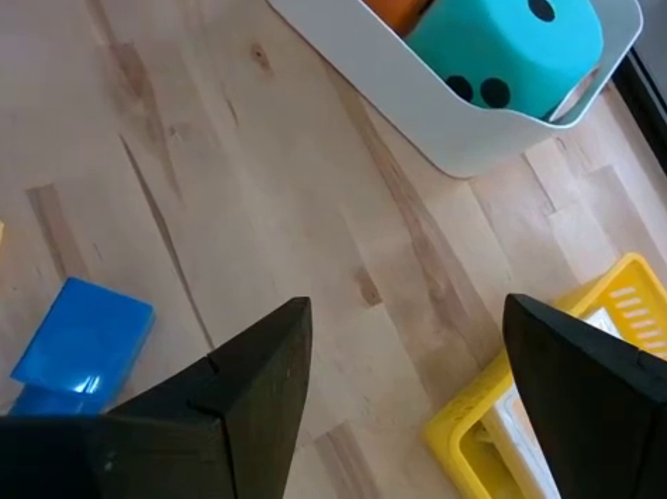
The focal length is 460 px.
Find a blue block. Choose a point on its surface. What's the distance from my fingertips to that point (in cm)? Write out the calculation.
Where the fingertips would meet: at (420, 321), depth ≈ 10.9 cm
Blue block: at (82, 345), depth ≈ 16.2 cm
Forward = object depth - fingertip depth = 16.2 - 10.9 = 5.3 cm
Right of the fingertips ≈ -11.5 cm
Down from the fingertips ≈ 1.8 cm
Straight-line distance = √(forward² + right² + down²) = √(5.3² + (-11.5)² + 1.8²) = 12.8 cm
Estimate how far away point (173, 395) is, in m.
0.062
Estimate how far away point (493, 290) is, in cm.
27.2
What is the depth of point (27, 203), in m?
0.196
